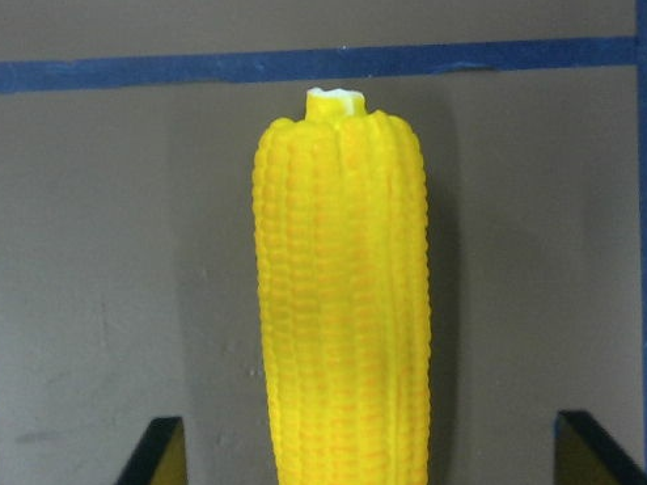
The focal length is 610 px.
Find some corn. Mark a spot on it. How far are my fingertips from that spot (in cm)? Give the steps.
Where the fingertips would meet: pixel (366, 428), depth ~ 16.0 cm
Corn: pixel (339, 184), depth ~ 16.1 cm
Forward = object depth - fingertip depth = 16.1 - 16.0 = 0.1 cm
Right of the fingertips ~ -0.7 cm
Down from the fingertips ~ -6.4 cm
Distance = sqrt(forward**2 + right**2 + down**2) = sqrt(0.1**2 + (-0.7)**2 + (-6.4)**2) = 6.4 cm
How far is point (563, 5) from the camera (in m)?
0.204
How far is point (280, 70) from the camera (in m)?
0.199
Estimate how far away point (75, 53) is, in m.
0.194
